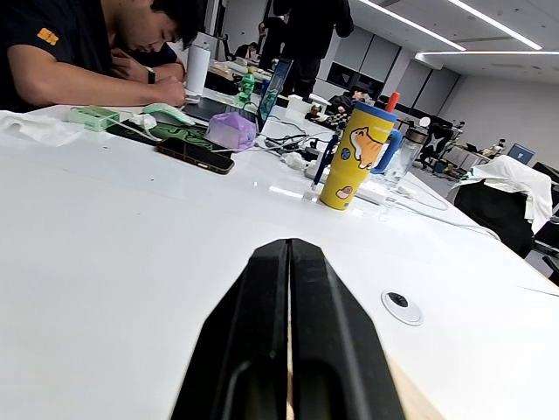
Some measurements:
Does the camera see point (400,372) from a shorter distance than point (56,181)?
yes
Does the camera see point (376,191) from a shorter distance than point (439,362)?
no
Does the camera see point (37,70) from a shorter distance than point (195,91)?
yes
Say the depth of point (135,97). Tell me briefly.
Estimated at 25.6 in.
